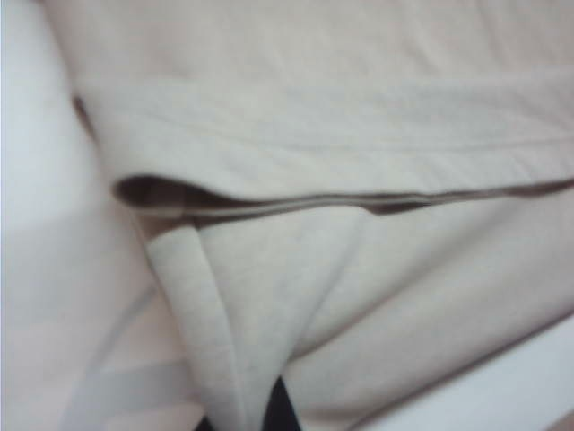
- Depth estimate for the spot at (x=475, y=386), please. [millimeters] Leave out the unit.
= 183
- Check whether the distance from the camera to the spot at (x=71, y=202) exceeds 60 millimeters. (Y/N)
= Y
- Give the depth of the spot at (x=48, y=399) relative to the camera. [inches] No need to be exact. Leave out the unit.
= 5
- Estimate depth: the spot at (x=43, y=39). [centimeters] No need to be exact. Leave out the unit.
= 14
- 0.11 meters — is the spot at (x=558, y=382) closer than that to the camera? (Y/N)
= N
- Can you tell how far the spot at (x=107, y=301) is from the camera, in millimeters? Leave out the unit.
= 137
